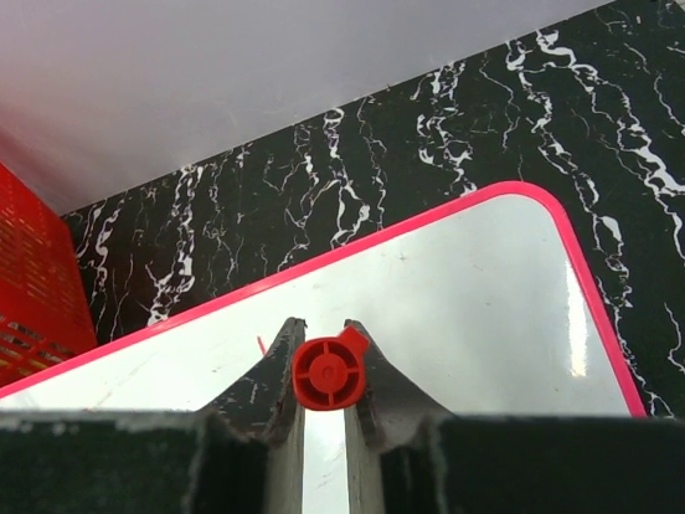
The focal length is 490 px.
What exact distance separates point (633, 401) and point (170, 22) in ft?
1.74

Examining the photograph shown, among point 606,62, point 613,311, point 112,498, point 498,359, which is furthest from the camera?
point 606,62

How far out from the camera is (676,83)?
17.66 inches

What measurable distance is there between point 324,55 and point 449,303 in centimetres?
42.3

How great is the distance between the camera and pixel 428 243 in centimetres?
22.9

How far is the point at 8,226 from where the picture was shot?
510mm

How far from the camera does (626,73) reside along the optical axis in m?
0.48

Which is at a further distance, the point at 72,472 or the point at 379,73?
the point at 379,73

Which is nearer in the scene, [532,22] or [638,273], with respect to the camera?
[638,273]

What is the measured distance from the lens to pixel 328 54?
56.2 centimetres

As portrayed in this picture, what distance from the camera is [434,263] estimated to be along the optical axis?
0.23 metres

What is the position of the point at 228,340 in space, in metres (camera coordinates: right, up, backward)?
(-0.059, -0.044, -0.251)

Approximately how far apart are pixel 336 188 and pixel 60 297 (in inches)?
12.97

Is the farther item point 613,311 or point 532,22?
point 532,22

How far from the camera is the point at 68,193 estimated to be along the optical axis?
2.284 ft

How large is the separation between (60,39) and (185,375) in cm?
44.6

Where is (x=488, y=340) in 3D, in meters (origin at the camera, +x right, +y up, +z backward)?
(0.067, -0.039, -0.225)

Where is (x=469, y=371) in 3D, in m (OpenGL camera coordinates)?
(0.060, -0.054, -0.228)

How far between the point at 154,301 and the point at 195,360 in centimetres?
32.8

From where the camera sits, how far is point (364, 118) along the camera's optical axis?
0.59 metres

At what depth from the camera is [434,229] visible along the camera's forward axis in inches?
8.99

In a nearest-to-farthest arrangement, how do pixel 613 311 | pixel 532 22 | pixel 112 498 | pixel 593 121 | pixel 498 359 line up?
pixel 112 498 < pixel 498 359 < pixel 613 311 < pixel 593 121 < pixel 532 22

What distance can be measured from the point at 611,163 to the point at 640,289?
12.7 centimetres
